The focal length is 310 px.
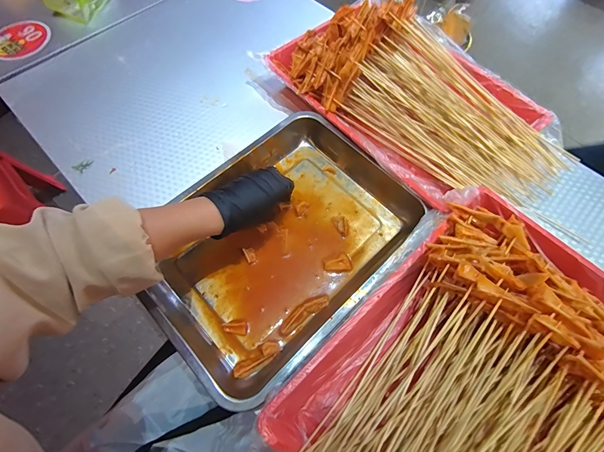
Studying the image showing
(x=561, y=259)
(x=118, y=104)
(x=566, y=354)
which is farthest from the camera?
(x=118, y=104)

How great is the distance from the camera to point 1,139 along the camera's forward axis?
1.184 m

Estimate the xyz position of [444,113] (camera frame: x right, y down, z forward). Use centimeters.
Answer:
(21.9, -17.4, 47.5)

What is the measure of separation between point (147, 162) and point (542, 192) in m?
0.618

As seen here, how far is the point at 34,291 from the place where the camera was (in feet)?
0.811

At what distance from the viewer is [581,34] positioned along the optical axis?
1.618 meters

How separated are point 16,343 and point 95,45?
0.618 meters

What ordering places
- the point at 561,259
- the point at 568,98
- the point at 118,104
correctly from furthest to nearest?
the point at 568,98 > the point at 118,104 > the point at 561,259

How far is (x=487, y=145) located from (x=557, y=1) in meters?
2.060

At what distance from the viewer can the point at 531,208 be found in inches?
18.36

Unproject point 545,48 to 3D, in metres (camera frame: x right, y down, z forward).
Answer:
(1.241, -0.905, 1.579)

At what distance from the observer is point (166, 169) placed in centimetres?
48.8

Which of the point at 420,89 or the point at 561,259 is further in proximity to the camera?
the point at 420,89

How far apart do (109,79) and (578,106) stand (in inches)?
70.72

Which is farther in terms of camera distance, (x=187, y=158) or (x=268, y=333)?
(x=187, y=158)

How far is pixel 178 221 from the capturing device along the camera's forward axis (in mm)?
315

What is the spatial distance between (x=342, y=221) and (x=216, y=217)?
7.25 inches

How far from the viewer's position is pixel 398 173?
0.412 meters

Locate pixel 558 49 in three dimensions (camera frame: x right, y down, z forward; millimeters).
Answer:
(1304, -896, 1572)

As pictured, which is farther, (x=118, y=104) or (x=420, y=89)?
(x=118, y=104)

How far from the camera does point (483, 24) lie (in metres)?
1.635

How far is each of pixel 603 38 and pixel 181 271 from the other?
2348mm

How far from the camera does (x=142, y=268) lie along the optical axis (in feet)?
0.926
